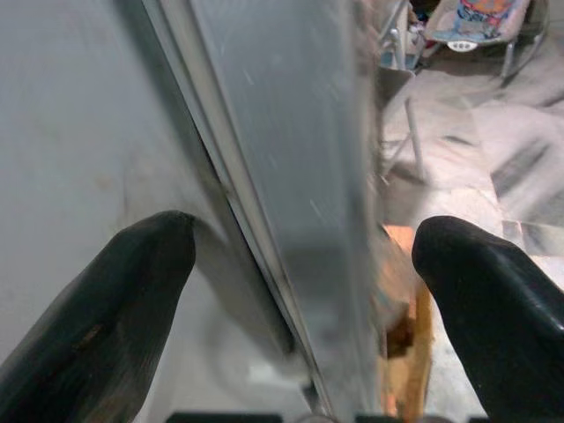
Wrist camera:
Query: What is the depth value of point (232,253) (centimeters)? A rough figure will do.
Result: That's 11 cm.
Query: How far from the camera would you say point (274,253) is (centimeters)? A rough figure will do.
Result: It's roughly 11 cm from the lens.
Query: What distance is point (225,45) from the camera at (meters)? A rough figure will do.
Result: Looks like 0.07 m.
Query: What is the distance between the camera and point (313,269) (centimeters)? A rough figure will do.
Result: Its depth is about 12 cm.
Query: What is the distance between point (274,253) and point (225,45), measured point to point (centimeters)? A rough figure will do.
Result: Close to 6 cm.
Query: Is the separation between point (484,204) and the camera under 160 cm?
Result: yep
